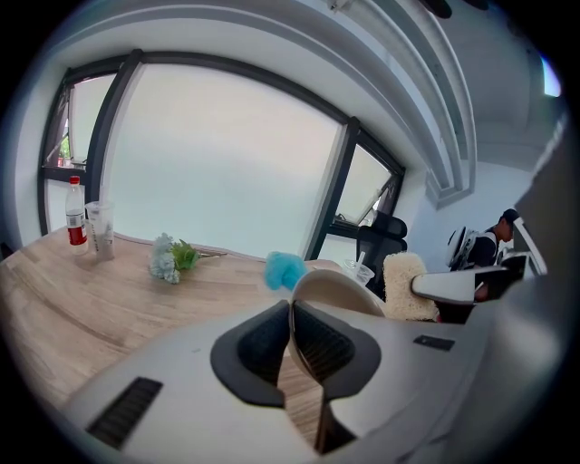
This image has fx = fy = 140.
Input: What's the z-distance of the sponge at (404, 283) from the camera? Reply in plain English.
Output: I'd say 5.1 inches.
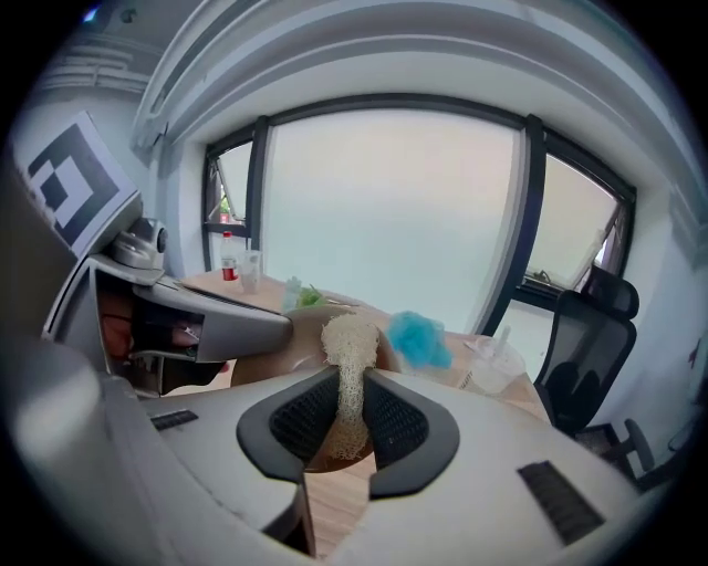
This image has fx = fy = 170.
Input: What's the z-distance of the pale loofah scrubber at (351, 344) from the camera? Reply in plain English.
Output: I'd say 4.1 inches.
